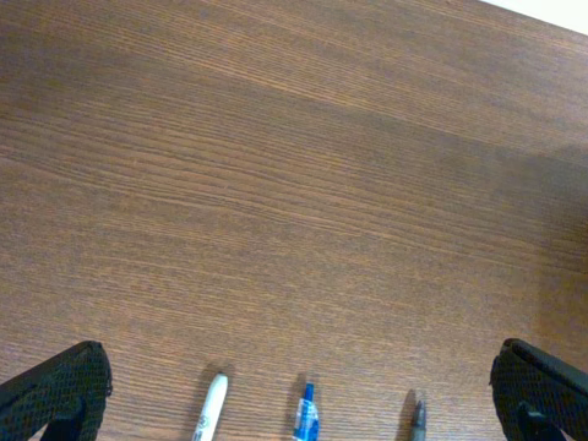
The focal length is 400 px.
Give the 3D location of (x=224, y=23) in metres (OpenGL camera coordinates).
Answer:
(-0.055, 0.157, -0.319)

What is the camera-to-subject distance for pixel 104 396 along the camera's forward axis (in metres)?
0.096

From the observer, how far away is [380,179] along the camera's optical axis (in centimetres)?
31.2

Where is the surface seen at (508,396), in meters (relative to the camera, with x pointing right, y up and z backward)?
(0.048, -0.039, -0.087)

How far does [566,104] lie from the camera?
36.7 centimetres

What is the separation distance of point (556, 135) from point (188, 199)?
0.331m

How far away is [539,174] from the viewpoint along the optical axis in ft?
1.122

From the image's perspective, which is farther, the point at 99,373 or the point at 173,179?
the point at 173,179

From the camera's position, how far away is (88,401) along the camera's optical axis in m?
0.088

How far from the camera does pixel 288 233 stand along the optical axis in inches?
11.36

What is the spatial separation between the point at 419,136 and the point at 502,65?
0.403ft

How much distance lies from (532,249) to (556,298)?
44mm

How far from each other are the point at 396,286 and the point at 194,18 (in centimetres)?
26.0

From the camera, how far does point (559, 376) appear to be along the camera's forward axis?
0.071 meters

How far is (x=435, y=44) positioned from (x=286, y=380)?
31.0cm

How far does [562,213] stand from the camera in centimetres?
33.7

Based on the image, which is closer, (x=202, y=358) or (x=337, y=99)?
(x=202, y=358)

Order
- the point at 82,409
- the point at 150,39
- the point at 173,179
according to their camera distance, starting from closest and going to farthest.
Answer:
the point at 82,409 < the point at 173,179 < the point at 150,39

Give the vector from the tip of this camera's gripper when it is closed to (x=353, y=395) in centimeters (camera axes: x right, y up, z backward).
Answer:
(3.9, -8.6, -17.5)

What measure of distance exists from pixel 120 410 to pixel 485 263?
280 mm

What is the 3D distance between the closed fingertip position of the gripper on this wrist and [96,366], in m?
0.047

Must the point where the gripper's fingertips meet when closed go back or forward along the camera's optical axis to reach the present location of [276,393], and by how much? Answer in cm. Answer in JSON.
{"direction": "forward", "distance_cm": 16.7}

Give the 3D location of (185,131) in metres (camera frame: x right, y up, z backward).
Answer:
(-0.079, 0.065, -0.292)

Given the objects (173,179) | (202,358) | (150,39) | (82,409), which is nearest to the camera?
(82,409)

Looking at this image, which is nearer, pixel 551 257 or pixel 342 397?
pixel 342 397

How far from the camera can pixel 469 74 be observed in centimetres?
35.3

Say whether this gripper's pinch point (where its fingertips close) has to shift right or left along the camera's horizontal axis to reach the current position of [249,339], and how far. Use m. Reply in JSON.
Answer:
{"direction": "left", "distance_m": 0.032}
